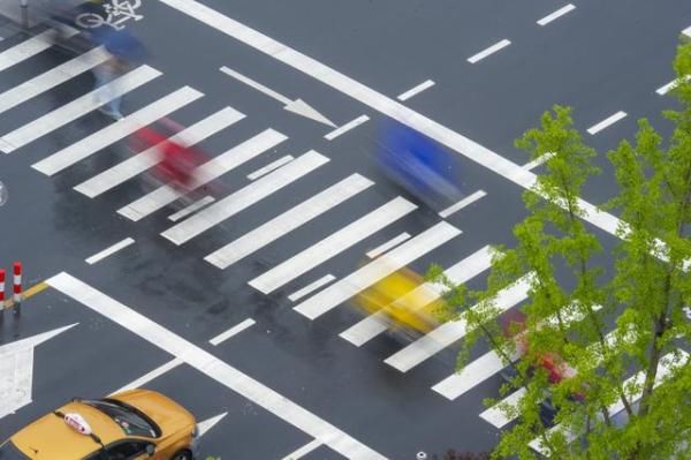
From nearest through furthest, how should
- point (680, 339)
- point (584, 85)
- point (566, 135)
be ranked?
point (566, 135), point (680, 339), point (584, 85)

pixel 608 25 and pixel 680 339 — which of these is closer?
pixel 680 339

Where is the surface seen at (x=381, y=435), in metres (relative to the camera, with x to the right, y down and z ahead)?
(0.71, 3.99, 43.09)

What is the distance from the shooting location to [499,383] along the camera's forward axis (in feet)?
145

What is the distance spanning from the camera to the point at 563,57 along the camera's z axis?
5388cm

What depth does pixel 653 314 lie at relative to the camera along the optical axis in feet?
115

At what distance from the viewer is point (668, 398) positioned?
3397 centimetres

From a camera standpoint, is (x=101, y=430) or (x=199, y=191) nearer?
(x=101, y=430)

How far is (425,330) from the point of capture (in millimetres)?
45094

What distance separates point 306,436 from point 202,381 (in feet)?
8.30

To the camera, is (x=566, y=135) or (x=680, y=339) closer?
(x=566, y=135)

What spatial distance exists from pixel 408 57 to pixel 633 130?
580 centimetres

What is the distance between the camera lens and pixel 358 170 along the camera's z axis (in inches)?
1954

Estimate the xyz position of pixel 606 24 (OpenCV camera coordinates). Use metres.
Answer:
(6.49, -5.10, 55.09)

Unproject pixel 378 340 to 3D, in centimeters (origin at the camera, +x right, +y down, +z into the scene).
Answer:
(67, 225, 4500)

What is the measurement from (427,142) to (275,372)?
7.93 meters

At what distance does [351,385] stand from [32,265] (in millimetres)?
7389

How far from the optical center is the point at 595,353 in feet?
112

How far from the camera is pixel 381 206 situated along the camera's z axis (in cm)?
4859

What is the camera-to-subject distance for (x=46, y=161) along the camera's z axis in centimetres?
4909

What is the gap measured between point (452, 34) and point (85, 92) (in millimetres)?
9248

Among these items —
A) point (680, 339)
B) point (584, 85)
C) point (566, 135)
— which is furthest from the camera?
point (584, 85)

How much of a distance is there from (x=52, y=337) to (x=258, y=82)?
33.1 ft
